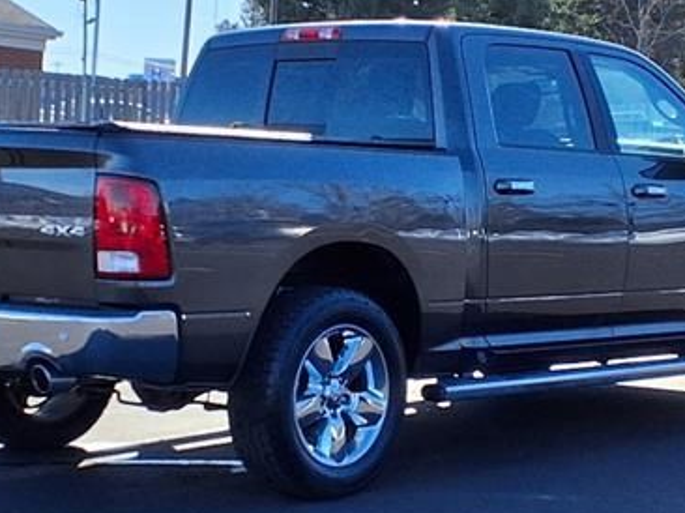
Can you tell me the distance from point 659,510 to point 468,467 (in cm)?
106

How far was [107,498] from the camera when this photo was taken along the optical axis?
19.1 feet

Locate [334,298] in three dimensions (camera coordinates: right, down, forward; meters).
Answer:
(-0.03, 0.17, 5.68)

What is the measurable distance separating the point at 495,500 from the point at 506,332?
91 cm

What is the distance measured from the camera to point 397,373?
595cm

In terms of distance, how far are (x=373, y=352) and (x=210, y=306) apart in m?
0.97

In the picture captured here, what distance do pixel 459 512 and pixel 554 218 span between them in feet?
5.14

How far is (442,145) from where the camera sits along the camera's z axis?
6206 millimetres

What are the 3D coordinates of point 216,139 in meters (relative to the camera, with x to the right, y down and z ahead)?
(-0.48, -0.45, 5.23)

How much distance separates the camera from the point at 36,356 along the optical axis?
198 inches

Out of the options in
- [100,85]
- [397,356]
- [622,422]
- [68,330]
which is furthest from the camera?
[100,85]

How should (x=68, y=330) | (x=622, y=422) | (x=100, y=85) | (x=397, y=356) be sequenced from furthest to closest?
(x=100, y=85) > (x=622, y=422) > (x=397, y=356) > (x=68, y=330)

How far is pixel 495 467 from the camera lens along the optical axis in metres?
6.50

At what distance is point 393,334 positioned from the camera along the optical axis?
5908 mm

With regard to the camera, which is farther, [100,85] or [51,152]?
[100,85]

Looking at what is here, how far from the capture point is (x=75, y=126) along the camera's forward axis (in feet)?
16.6

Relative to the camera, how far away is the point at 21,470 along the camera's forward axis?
629 centimetres

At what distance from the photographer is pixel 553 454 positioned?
268 inches

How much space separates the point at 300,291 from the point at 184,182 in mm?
863

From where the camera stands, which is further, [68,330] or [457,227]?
[457,227]

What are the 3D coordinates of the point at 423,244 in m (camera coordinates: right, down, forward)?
(0.35, -0.05, 5.96)

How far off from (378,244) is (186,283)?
105cm

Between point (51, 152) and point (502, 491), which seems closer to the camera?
point (51, 152)
